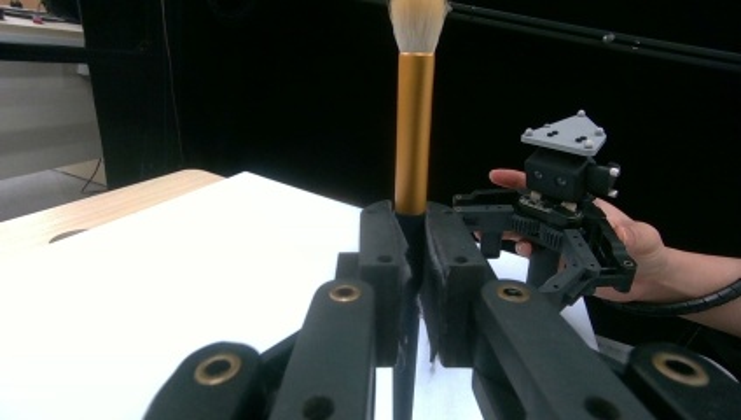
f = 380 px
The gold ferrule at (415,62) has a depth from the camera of 4 in.
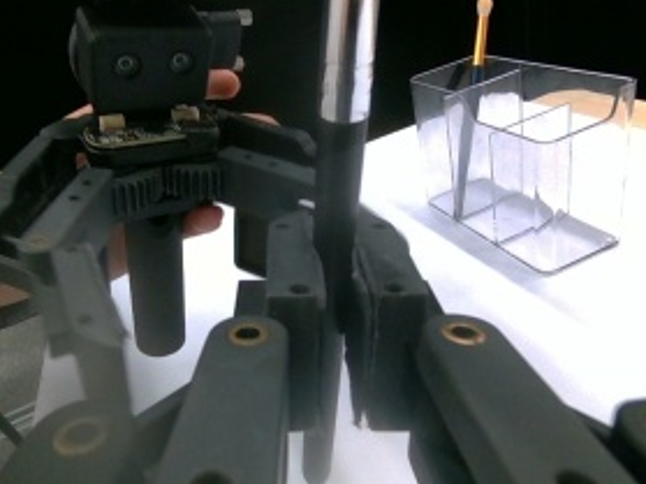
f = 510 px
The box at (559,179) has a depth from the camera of 10 in.
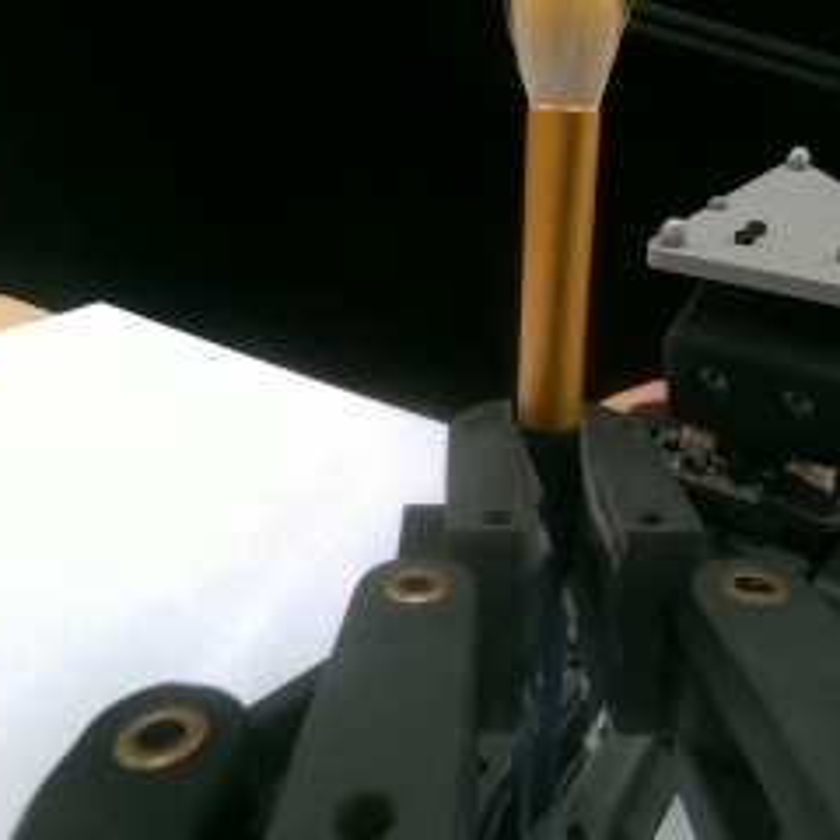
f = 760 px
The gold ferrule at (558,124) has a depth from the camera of 4 in.
